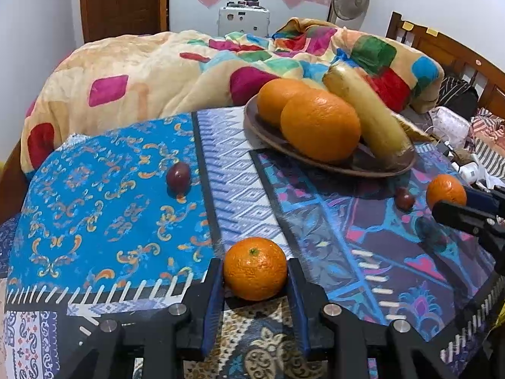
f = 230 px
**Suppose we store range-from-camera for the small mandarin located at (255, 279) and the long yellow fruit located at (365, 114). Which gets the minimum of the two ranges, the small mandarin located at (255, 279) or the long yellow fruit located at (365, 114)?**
the small mandarin

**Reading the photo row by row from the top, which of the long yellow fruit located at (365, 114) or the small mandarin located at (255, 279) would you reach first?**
the long yellow fruit

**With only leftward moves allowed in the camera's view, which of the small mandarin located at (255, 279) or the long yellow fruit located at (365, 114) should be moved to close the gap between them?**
the long yellow fruit

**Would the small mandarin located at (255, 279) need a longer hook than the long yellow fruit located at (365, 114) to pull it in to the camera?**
no

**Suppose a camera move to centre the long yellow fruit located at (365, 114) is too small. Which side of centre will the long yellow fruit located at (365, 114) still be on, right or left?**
right

